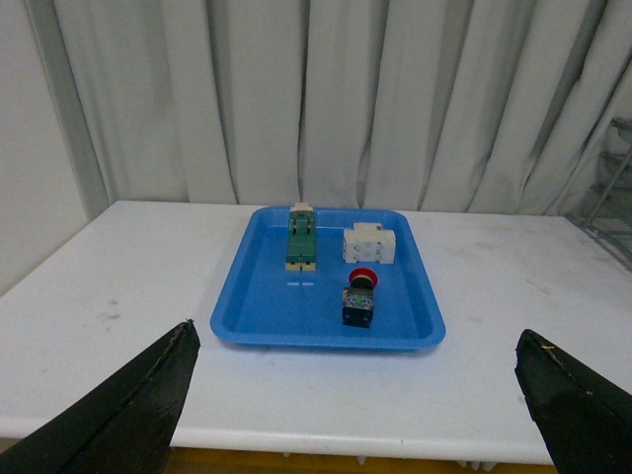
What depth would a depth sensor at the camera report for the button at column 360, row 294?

18.8 in

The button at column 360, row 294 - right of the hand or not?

Yep

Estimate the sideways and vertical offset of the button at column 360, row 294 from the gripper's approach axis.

Right: 1.8 in, then down: 8.8 in

